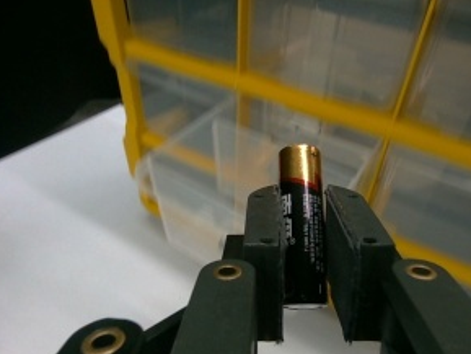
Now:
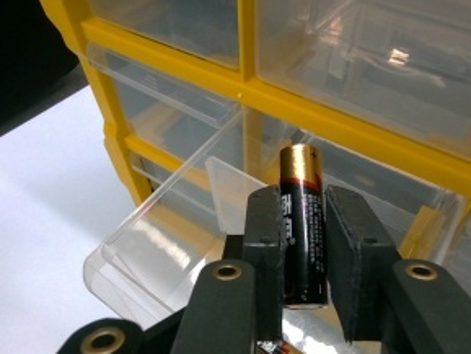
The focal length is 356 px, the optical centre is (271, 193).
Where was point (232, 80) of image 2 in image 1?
[231, 73]
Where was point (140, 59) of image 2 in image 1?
[165, 65]
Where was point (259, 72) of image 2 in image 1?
[250, 67]
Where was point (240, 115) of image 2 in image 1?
[235, 99]
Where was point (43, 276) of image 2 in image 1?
[58, 258]
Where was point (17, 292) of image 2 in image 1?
[34, 270]
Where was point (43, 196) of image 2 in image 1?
[57, 198]
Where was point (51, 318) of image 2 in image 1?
[65, 289]
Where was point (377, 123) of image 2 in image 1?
[326, 95]
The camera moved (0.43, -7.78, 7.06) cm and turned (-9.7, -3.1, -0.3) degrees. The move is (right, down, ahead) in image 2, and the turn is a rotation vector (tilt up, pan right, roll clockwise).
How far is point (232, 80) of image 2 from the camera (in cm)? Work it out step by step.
Match in image 1: (231, 73)
Lens distortion: small
With the camera's turn undone = (231, 73) rotated by (9.7, 3.1, 0.3) degrees = (249, 2)
Disparity in y = 2 − 80 = -78 px
Pixels from centre = 2 − 193 = -191 px
Depth = (focal length × move down − pixels from centre × move ahead) ÷ disparity = (356 × (-7.78) − (-191) × 7.06) ÷ (-78) = (-2769.68 − (-1348.46)) ÷ (-78) = -1421.22 ÷ (-78) = 18.2 cm
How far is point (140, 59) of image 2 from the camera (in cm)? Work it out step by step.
Match in image 1: (165, 65)
Lens distortion: small
With the camera's turn undone = (165, 65) rotated by (9.7, 3.1, 0.3) degrees = (179, -6)
Disparity in y = -6 − 59 = -65 px
Pixels from centre = -6 − 193 = -199 px
Depth = (focal length × move down − pixels from centre × move ahead) ÷ disparity = (356 × (-7.78) − (-199) × 7.06) ÷ (-65) = (-2769.68 − (-1404.94)) ÷ (-65) = -1364.74 ÷ (-65) = 21.0 cm
